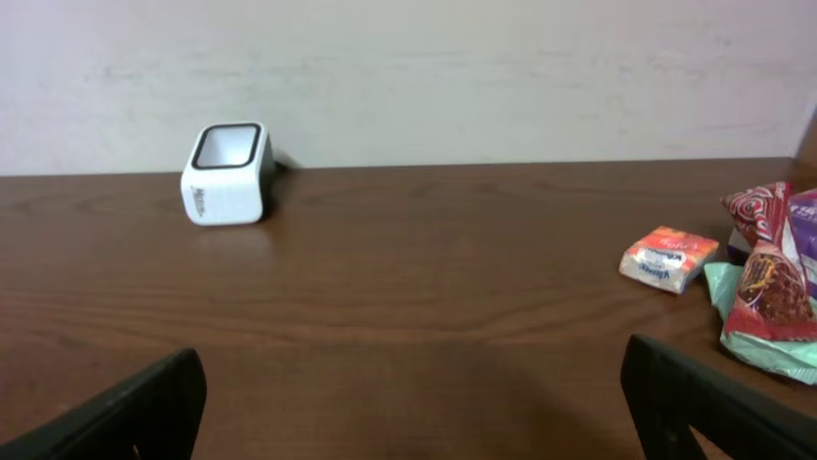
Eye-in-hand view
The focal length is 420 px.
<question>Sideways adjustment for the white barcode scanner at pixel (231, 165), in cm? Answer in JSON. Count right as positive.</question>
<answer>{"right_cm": -19.8}</answer>
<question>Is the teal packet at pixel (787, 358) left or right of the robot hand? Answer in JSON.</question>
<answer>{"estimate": "right"}</answer>
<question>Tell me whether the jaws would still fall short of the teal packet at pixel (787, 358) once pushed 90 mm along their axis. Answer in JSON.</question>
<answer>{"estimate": true}</answer>
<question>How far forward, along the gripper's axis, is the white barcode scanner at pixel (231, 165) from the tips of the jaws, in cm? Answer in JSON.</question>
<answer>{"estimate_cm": 38.0}</answer>
